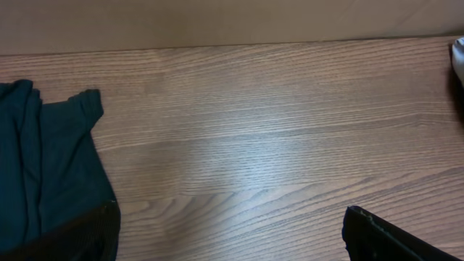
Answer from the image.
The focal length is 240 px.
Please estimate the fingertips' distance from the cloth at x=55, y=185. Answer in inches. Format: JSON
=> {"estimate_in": 14.2}
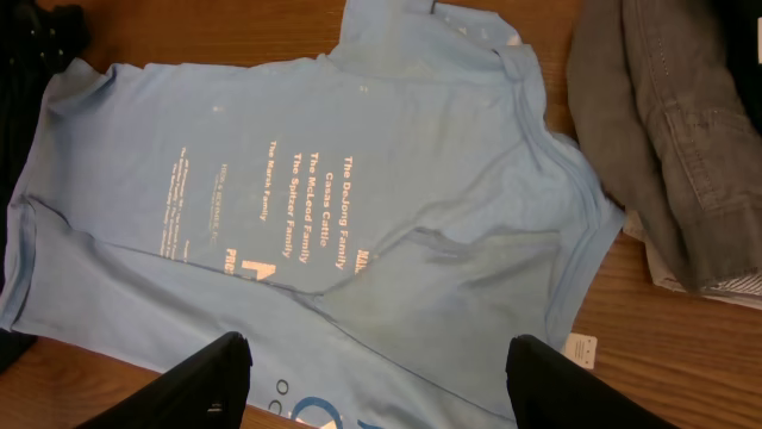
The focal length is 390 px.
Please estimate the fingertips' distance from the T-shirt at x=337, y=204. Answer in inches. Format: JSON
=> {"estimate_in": 12.0}
